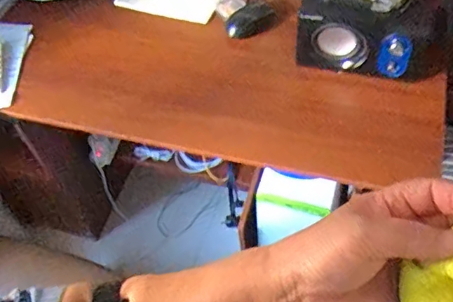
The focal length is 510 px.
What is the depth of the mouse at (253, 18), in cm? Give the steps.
Opposite edges: (228, 35), (271, 7)
Actual size: about 11.0 cm
Size in pixels = sqrt((271 - 228)^2 + (35 - 7)^2) = 51 px
Depth = focal length * actual size / size in pixels = 510 * 11.0 / 51 = 110.0 cm
